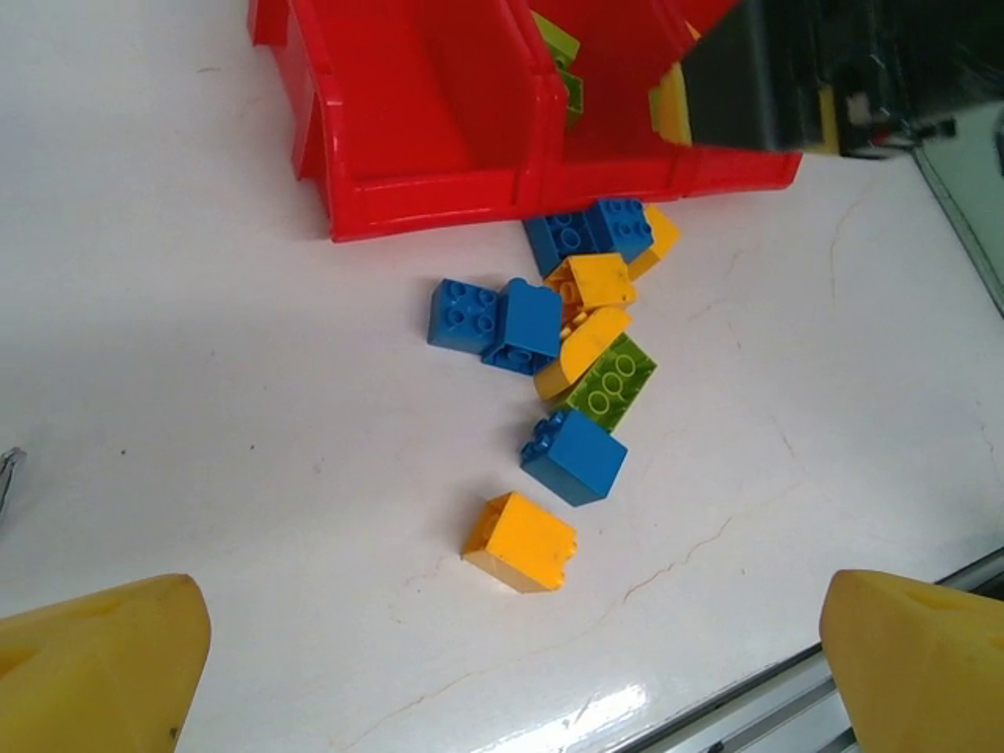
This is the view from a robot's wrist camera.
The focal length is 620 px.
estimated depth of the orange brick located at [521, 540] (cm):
28.3
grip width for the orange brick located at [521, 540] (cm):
4.8
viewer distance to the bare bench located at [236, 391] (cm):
28.3
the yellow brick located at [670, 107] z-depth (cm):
26.1
